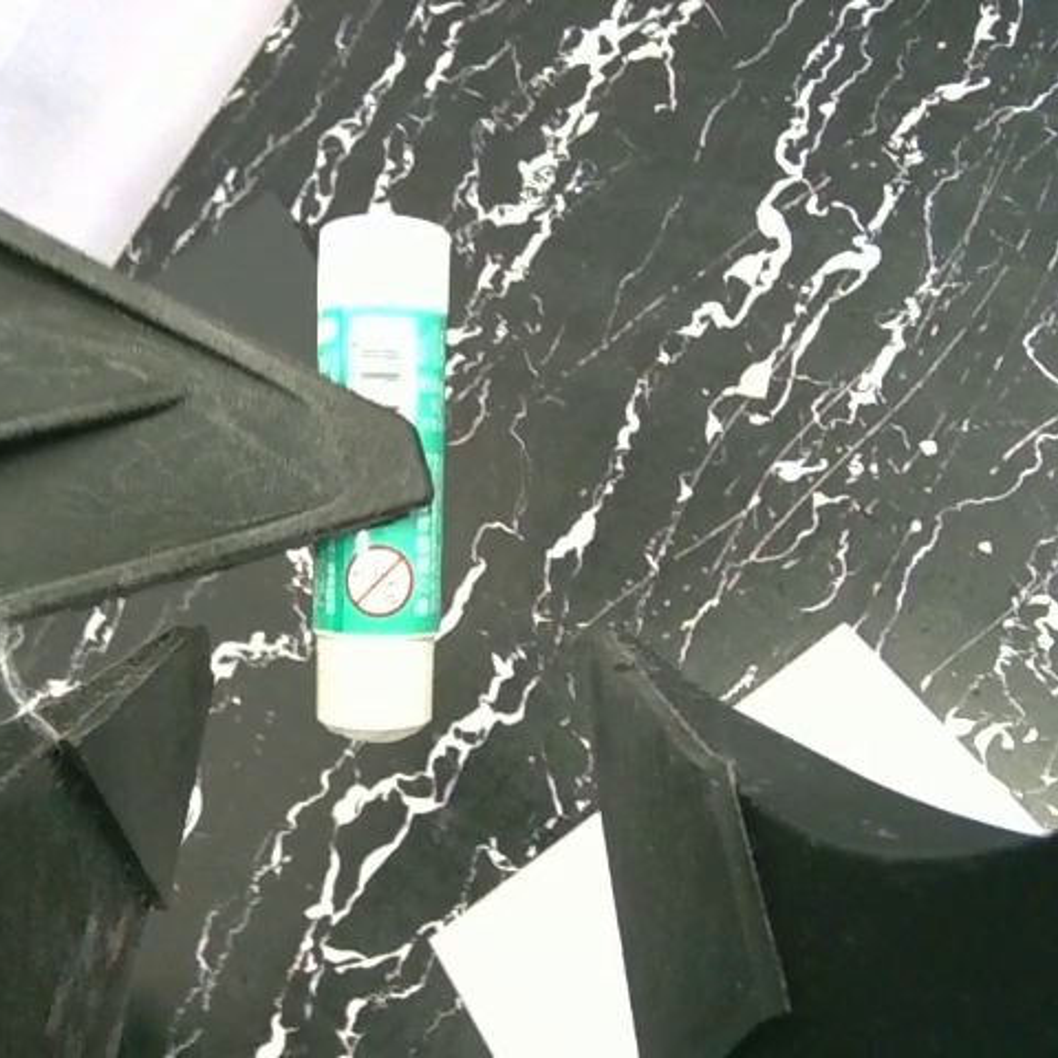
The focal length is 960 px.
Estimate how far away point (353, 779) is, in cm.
44.7
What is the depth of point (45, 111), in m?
0.606
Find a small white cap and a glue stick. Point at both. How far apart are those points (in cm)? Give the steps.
Small white cap: at (373, 666), depth ≈ 13.7 cm
Glue stick: at (380, 247), depth ≈ 13.7 cm
Offset in the image plane ≈ 6.0 cm
Depth offset = 13.7 - 13.7 = 0.0 cm
Straight-line distance = √(offset in the image plane² + depth offset²) = √(6.0² + 0.0²) = 6.0 cm
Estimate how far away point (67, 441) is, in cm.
12.5
